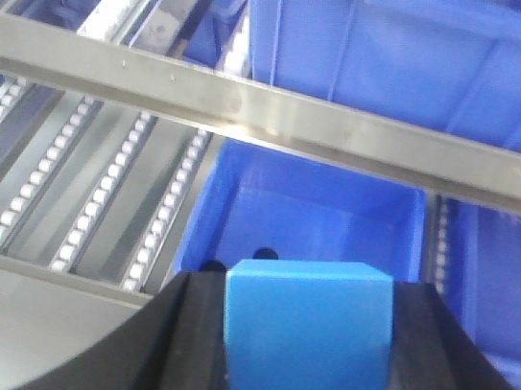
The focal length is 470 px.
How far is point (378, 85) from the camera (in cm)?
51.2
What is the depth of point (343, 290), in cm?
9.6
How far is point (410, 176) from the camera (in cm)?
55.6
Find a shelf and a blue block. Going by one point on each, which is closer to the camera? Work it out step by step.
Shelf: pixel (317, 124), depth ≈ 53.7 cm
Blue block: pixel (307, 364), depth ≈ 9.8 cm
Comparison: 9.8 < 53.7
Closer to the camera: blue block
